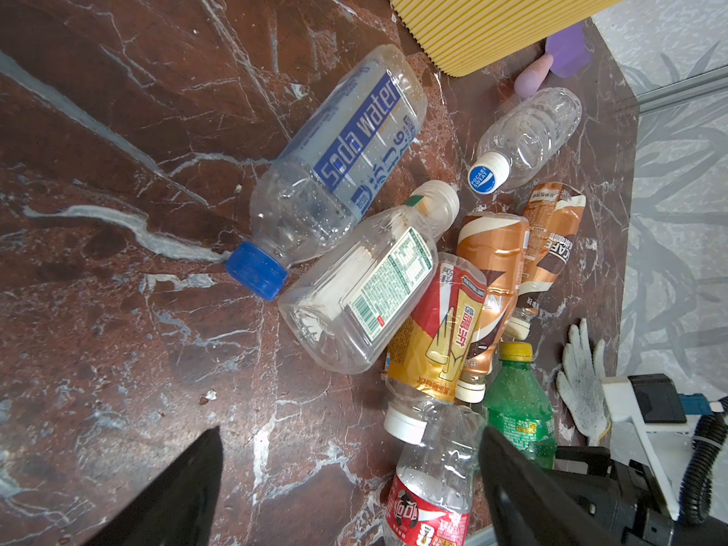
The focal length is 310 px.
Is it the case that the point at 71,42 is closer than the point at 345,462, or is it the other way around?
the point at 71,42

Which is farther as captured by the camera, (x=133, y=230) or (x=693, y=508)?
(x=693, y=508)

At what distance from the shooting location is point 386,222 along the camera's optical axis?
19.8 centimetres

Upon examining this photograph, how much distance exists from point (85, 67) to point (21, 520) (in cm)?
20.2

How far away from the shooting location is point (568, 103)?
330 mm

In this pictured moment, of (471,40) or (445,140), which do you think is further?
(445,140)

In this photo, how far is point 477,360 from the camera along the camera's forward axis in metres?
0.289

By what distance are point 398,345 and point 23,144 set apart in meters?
0.235

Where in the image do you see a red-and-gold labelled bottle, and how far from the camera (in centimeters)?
(434, 331), 22.5 centimeters

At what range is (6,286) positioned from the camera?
130 millimetres

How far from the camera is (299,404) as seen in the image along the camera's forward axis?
0.714ft

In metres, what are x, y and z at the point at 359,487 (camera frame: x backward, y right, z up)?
(-0.253, -0.005, -0.165)

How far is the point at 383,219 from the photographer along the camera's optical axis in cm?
20.1

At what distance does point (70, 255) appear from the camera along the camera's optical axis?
5.61 inches

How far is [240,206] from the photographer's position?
0.191 meters

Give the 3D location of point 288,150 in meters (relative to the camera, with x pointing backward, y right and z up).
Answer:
(-0.171, -0.043, 0.064)

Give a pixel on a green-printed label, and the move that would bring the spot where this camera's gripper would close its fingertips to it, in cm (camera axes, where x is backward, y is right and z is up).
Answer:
(364, 294), offset (-7.4, 0.5, 4.0)

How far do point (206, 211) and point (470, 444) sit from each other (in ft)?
0.811

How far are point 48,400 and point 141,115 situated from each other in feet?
0.459
